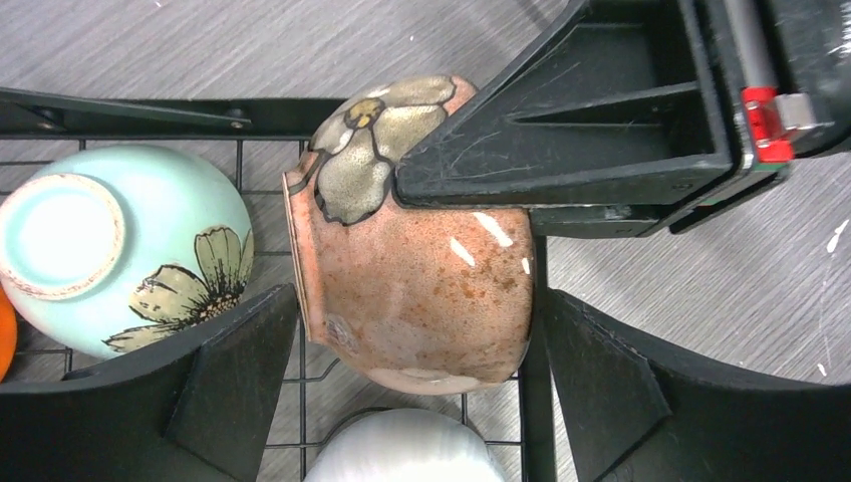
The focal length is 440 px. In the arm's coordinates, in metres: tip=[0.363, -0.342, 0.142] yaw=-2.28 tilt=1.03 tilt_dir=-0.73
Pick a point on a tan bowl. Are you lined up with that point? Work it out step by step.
Tan bowl: pixel (421, 291)
Going straight down, the gripper lands at: (416, 295)
Offset right in the picture: about 0.001 m
Offset up in the picture: about -0.001 m
Picture right, in the arm's axes = (cos(yaw), sin(yaw)) = (cos(-2.28), sin(-2.28)) = (-0.651, -0.759)
Picture up, in the arm's axes = (-sin(yaw), cos(yaw)) = (0.759, -0.651)
Move = offset right * picture right + offset up * picture up = 0.001 * (-0.651, -0.759) + (-0.001) * (0.759, -0.651) = (-0.001, 0.000) m
Target = tip + move = (0.363, -0.342) + (-0.001, 0.000) = (0.362, -0.342) m
Length of the move = sqrt((-0.001)^2 + 0.000^2) = 0.001 m
Lined up (within 0.02 m)? 0.001 < 0.02, so yes
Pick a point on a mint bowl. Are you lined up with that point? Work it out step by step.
Mint bowl: pixel (131, 251)
Going straight down, the gripper lands at: (416, 295)
Offset right in the picture: about -0.122 m
Offset up in the picture: about 0.019 m
Picture right, in the arm's axes = (cos(yaw), sin(yaw)) = (cos(-2.28), sin(-2.28)) = (-0.651, -0.759)
Picture up, in the arm's axes = (-sin(yaw), cos(yaw)) = (0.759, -0.651)
Move = offset right * picture right + offset up * picture up = -0.122 * (-0.651, -0.759) + 0.019 * (0.759, -0.651) = (0.094, 0.080) m
Target = tip + move = (0.363, -0.342) + (0.094, 0.080) = (0.457, -0.262) m
Length of the move = sqrt(0.094^2 + 0.080^2) = 0.123 m
Lined up (within 0.02 m)? 0.123 >= 0.02, so no
